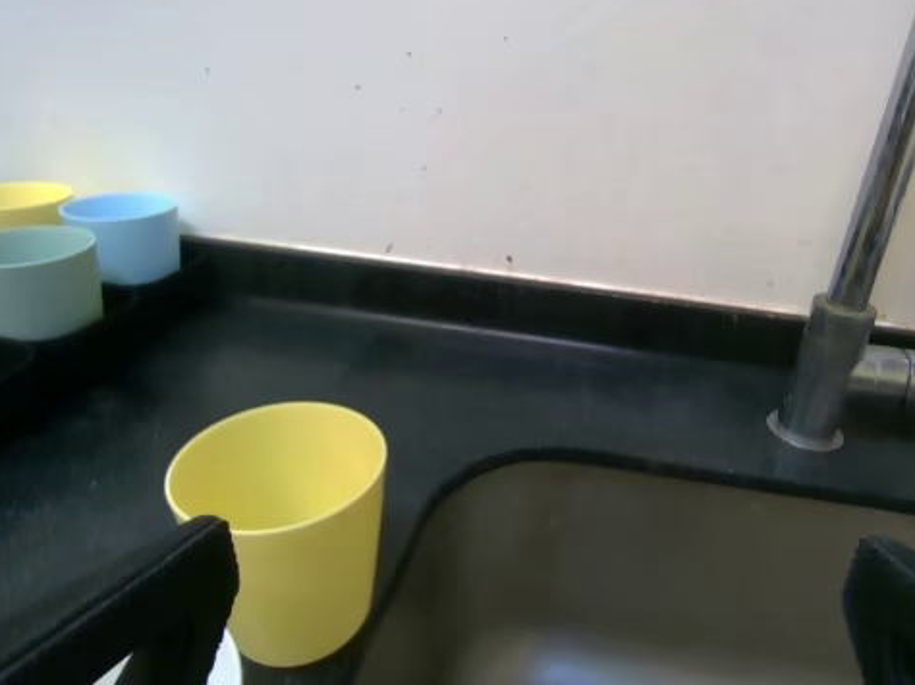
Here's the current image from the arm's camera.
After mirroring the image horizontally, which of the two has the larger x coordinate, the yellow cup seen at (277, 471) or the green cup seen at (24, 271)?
the green cup
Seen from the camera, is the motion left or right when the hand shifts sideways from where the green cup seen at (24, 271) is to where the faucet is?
right
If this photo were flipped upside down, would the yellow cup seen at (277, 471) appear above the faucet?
yes
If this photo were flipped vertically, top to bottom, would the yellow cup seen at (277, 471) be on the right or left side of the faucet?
left
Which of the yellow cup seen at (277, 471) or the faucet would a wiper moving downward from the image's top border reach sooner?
the faucet
